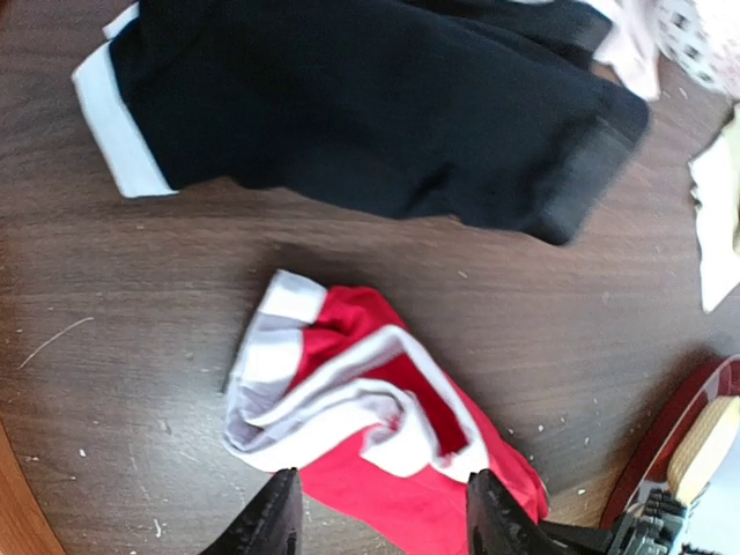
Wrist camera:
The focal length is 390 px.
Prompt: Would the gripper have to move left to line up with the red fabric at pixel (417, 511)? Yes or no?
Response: No.

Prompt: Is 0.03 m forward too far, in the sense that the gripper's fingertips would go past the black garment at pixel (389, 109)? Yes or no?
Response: No.

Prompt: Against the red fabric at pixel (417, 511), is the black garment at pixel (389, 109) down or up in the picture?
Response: Up.

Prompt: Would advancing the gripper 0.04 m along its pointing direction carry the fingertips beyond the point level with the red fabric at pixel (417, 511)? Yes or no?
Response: No.

